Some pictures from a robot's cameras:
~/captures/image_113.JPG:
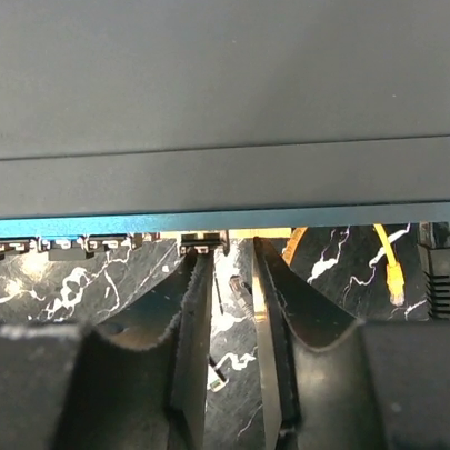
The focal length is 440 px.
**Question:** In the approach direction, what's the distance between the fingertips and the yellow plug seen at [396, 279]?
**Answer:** About 4.6 inches

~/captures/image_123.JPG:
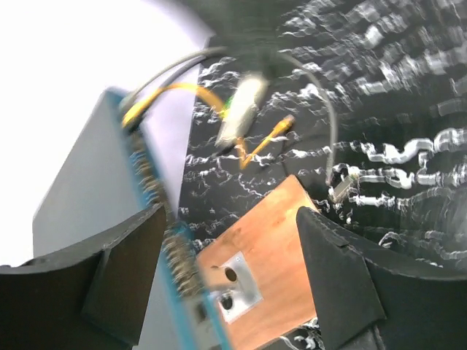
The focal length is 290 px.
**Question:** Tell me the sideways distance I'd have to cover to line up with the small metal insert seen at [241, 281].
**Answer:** Right: 0.5 inches

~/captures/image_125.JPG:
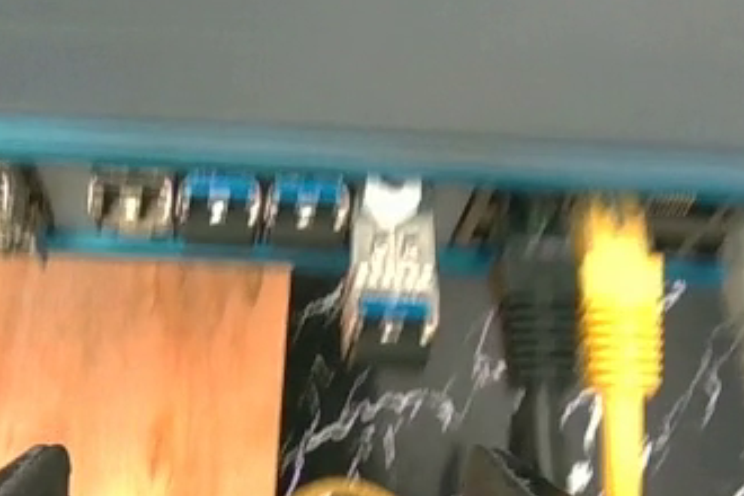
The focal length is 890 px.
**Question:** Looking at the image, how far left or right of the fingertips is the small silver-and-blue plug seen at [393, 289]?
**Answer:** Right: 0.8 inches

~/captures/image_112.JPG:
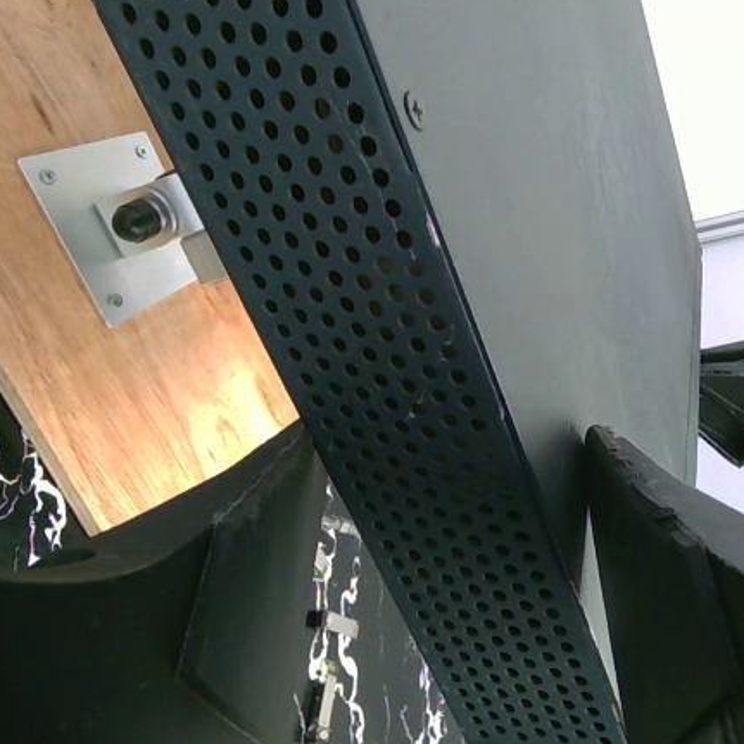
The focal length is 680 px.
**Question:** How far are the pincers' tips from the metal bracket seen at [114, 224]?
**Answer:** About 13.1 inches

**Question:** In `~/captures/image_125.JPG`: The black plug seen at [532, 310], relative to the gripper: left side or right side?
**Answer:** Right

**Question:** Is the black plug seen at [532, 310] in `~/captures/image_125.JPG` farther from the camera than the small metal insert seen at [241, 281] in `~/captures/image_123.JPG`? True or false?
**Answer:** False

